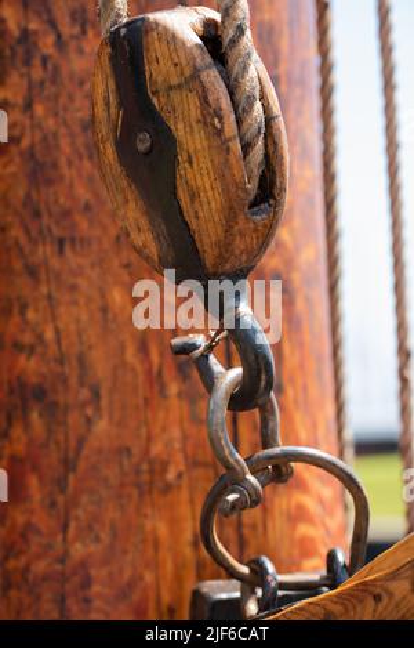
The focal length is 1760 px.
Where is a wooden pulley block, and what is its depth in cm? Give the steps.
Location: (184, 148)
Endpoints: (145, 15), (222, 275)
Apparent span = √((222 - 145)² + (275 - 15)²) = 271 px
Actual span ≈ 18.6 cm
Distance from the camera = focal length × actual span / apparent span = 1760 × 18.6 / 271 = 120.8 cm
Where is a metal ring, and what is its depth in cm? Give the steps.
Location: (283, 460)
Endpoints: (202, 535), (366, 496)
Apparent span = √((366 - 202)² + (535 - 496)²) = 169 px
Actual span ≈ 12.2 cm
Distance from the camera = focal length × actual span / apparent span = 1760 × 12.2 / 169 = 127.1 cm
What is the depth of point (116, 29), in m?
1.23
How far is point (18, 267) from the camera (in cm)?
156.0
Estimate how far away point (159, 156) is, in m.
1.21
